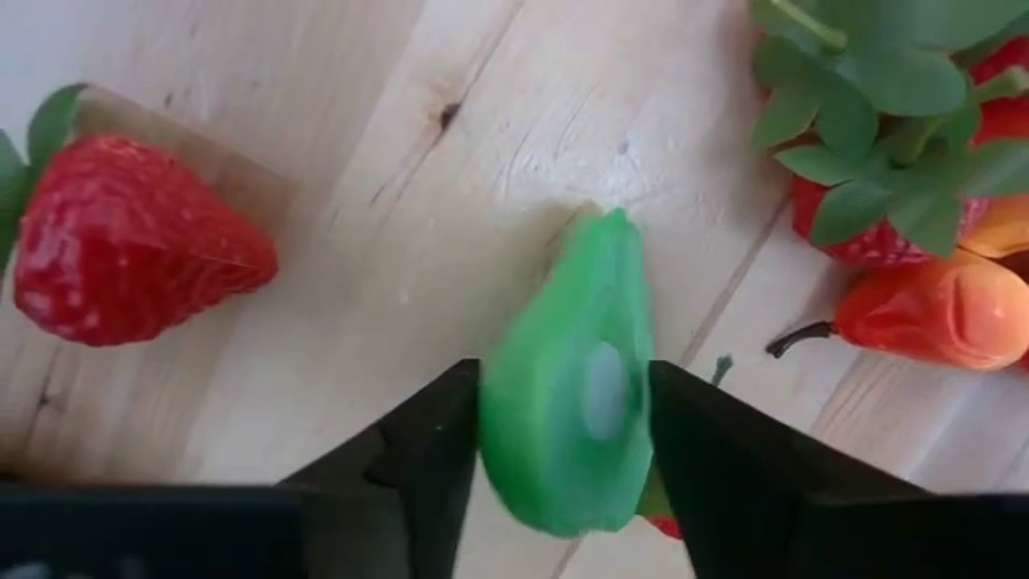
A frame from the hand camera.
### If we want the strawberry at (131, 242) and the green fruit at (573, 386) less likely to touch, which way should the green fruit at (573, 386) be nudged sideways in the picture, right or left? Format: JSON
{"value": "right"}

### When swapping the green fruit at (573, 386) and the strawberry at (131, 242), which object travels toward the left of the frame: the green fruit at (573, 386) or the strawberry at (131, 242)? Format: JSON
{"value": "the green fruit"}

